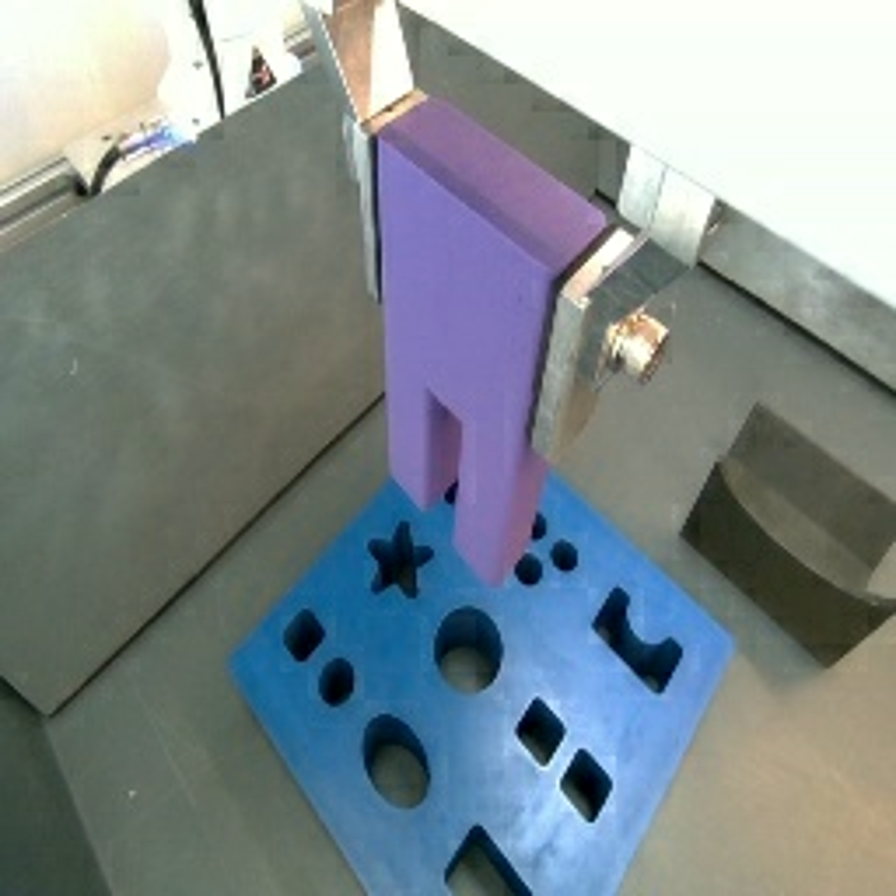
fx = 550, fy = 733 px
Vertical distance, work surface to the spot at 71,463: 8.4 cm
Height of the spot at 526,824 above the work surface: 4.9 cm
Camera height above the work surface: 38.1 cm
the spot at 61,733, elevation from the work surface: 0.0 cm
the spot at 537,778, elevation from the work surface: 4.9 cm
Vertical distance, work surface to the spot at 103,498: 6.2 cm
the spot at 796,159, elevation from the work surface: 34.4 cm
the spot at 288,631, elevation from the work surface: 4.5 cm
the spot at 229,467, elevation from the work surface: 3.4 cm
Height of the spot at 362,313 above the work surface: 4.8 cm
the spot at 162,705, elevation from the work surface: 0.0 cm
